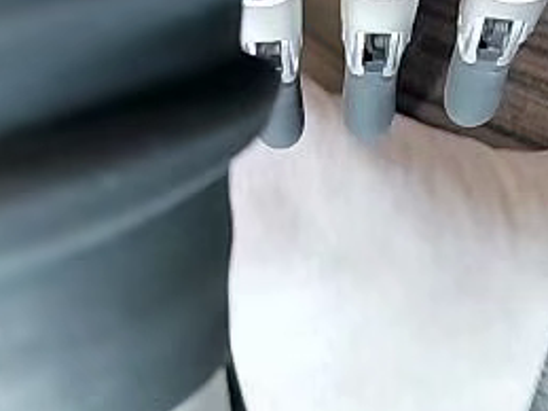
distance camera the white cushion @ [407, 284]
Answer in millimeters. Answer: About 427 millimeters.
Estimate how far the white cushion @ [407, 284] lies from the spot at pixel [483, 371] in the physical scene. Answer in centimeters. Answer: roughly 10.5 centimeters
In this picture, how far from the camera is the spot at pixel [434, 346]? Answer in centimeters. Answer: About 44.3 centimeters.
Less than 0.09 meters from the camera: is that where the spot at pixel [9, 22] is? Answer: yes
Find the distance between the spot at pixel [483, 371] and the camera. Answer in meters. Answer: Close to 0.470 meters.
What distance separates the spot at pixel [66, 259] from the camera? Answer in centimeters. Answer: Roughly 5.8 centimeters.
